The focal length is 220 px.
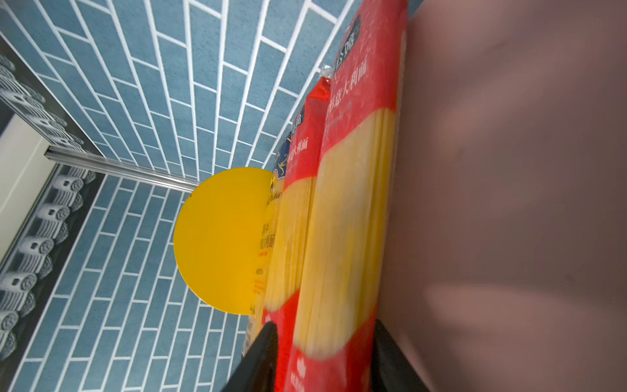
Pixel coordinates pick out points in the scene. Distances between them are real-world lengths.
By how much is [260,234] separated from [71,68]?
0.386 m

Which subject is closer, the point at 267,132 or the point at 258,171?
the point at 258,171

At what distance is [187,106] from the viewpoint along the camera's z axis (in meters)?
0.400

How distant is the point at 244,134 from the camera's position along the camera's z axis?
0.468m

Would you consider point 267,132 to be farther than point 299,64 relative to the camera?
Yes

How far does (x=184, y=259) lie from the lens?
11.01 inches

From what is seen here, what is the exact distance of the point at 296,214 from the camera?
0.193 metres

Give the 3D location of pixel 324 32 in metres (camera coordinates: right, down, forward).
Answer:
(0.007, -0.196, 0.269)

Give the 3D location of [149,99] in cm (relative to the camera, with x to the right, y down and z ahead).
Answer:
(-30.2, -17.5, 39.4)

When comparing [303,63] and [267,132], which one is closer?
[303,63]

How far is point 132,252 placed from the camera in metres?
0.616

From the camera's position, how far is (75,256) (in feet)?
1.849

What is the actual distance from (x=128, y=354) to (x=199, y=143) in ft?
1.734

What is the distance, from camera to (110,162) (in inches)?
24.57

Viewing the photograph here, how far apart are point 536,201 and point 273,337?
0.095m

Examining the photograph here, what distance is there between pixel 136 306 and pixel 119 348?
0.092 metres

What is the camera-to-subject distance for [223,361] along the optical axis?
65 mm
